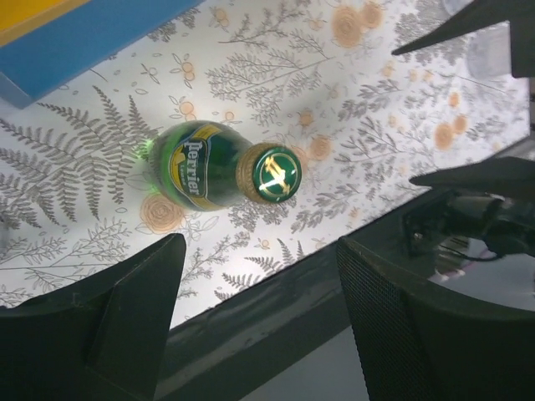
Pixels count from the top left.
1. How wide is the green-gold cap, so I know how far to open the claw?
About 2.9 cm across.
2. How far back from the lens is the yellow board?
Maybe 13.1 cm.
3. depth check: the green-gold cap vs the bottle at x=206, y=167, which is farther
The bottle is farther.
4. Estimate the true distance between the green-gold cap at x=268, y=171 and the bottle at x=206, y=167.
5.2 cm or so.
